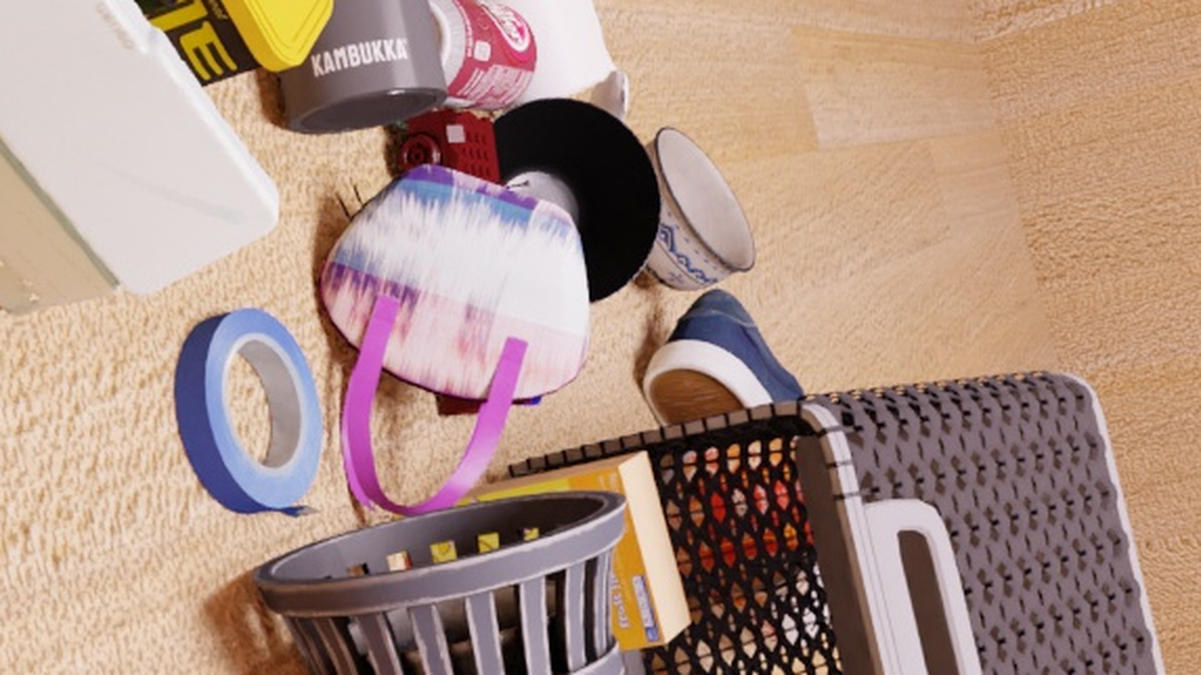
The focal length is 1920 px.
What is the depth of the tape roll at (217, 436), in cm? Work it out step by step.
Edges: (249, 308), (249, 513)
True size ≈ 9.2 cm
Size in the image = 513 - 308 = 205 px
Distance = focal length · true size / size in the image = 1920 · 9.2 / 205 = 86.2 cm
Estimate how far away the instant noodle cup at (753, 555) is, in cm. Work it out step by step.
Edges: (729, 443), (767, 648)
True size ≈ 14.0 cm
Size in the image = √((767 - 729)² + (648 - 443)²) = 208 px
Distance = focal length · true size / size in the image = 1920 · 14.0 / 208 = 129.2 cm
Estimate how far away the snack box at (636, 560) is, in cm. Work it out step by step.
Edges: (582, 463), (629, 651)
True size ≈ 9.7 cm
Size in the image = √((629 - 582)² + (651 - 463)²) = 194 px
Distance = focal length · true size / size in the image = 1920 · 9.7 / 194 = 96.0 cm
